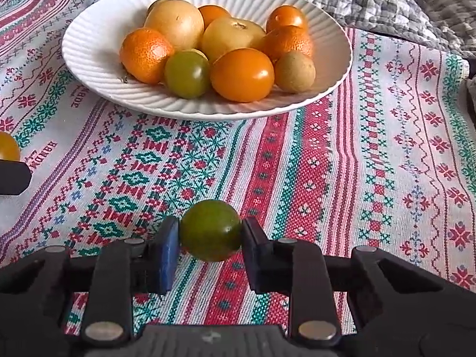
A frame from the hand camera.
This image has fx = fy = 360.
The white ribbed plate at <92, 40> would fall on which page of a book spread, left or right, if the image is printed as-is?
left

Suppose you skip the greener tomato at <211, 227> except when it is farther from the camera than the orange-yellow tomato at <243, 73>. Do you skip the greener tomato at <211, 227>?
yes

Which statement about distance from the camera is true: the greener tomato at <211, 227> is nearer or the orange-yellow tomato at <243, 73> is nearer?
the greener tomato is nearer

